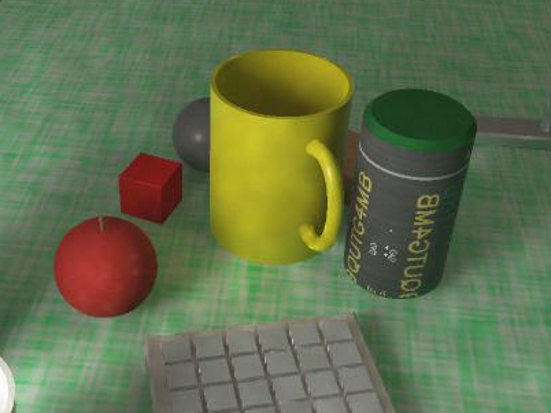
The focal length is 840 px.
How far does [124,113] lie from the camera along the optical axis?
0.708m

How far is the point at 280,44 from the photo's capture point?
823 millimetres

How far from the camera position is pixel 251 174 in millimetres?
524

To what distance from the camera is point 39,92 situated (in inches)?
28.68

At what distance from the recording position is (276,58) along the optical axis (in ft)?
1.863

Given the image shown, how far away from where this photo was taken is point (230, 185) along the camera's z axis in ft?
1.767

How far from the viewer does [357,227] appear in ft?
1.731
